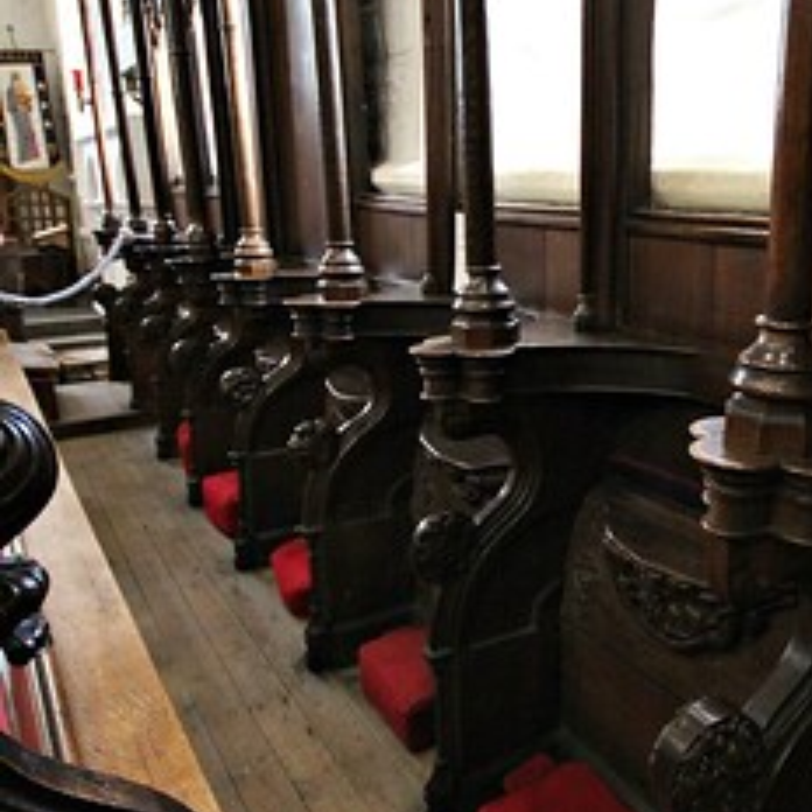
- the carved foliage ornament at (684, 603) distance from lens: 188.2 centimeters
